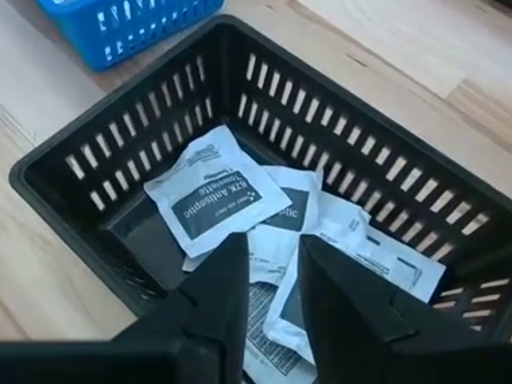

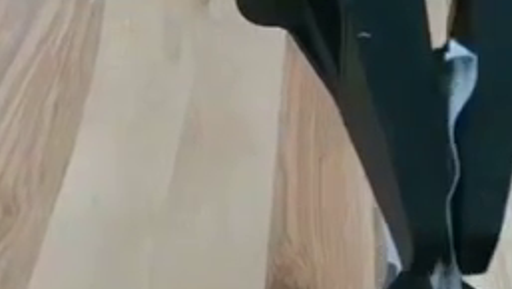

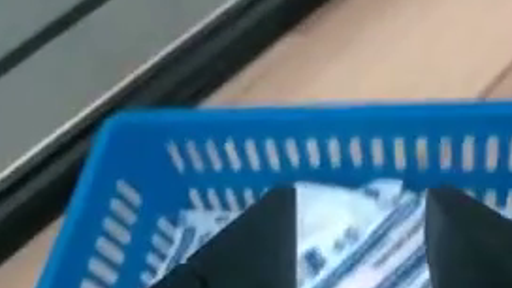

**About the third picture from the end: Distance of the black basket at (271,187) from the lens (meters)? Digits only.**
0.196

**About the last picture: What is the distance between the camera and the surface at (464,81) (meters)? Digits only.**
0.255

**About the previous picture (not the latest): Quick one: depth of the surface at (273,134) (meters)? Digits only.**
0.304

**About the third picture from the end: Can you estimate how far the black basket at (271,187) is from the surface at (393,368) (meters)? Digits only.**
0.140

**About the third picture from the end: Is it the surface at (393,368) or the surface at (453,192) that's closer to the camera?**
surface at (393,368)

